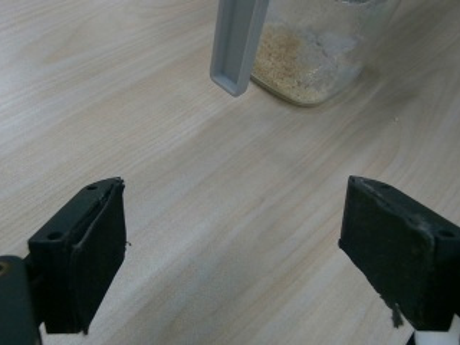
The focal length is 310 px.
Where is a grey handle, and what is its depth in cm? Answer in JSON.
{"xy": [240, 19], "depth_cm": 13.9}
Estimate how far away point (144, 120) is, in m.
0.182
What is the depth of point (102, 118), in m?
0.181
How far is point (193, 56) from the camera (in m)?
0.215
